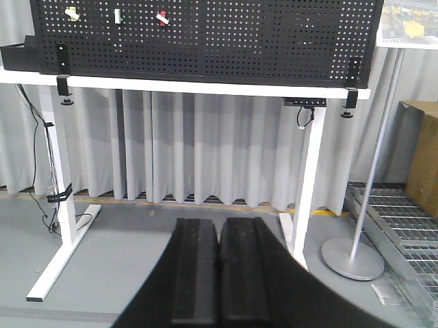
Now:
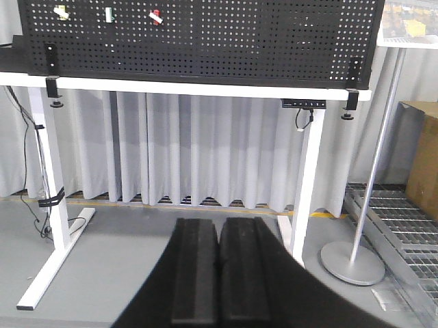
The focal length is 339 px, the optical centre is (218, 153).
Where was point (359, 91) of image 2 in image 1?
[358, 90]
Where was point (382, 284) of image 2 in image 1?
[382, 279]
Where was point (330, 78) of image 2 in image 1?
[331, 77]
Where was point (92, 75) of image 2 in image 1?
[101, 74]
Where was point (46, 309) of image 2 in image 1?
[54, 300]
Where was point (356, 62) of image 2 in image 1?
[355, 62]
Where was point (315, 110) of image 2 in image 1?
[316, 108]
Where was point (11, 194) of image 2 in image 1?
[19, 191]
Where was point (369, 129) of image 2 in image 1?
[369, 128]
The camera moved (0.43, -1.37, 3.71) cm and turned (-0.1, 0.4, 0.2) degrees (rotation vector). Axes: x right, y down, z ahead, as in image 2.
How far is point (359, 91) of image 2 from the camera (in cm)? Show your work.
In image 1: (358, 90)
Lens distortion: small
Without the rotation = (358, 90) rotated by (0.1, -0.4, -0.2) degrees = (355, 89)
Parallax in x = 355 − 359 = -4 px, too small to triangulate
Depth by eye ≈ 101.1 cm
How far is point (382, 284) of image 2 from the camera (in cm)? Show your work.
In image 1: (382, 279)
Lens distortion: small
Without the rotation = (382, 279) rotated by (0.1, -0.4, -0.2) degrees = (379, 277)
Parallax in y = 277 − 284 = -7 px, too small to triangulate
Depth by eye ≈ 144.4 cm
